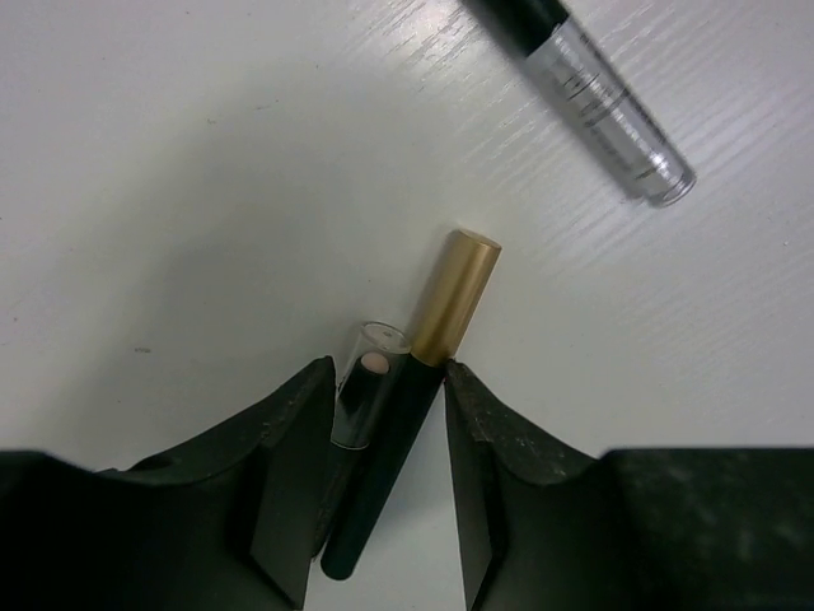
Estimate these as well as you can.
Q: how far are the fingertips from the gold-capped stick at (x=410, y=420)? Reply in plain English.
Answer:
Close to 0.7 in.
